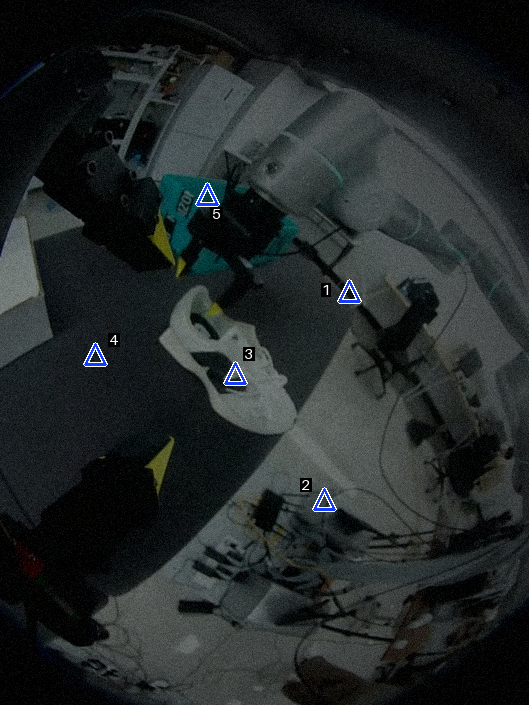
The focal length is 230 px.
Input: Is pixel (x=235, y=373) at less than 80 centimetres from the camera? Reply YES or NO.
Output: YES
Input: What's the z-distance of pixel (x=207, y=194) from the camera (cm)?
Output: ~64.8 centimetres
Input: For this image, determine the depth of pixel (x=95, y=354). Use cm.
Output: ~31.5 centimetres
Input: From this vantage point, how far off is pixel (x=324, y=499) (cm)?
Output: ~88.4 centimetres
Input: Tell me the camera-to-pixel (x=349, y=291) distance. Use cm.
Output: ~308.2 centimetres
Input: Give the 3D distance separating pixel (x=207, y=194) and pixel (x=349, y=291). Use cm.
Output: ~287.2 centimetres
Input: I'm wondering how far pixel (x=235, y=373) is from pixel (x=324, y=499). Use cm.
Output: ~88.4 centimetres
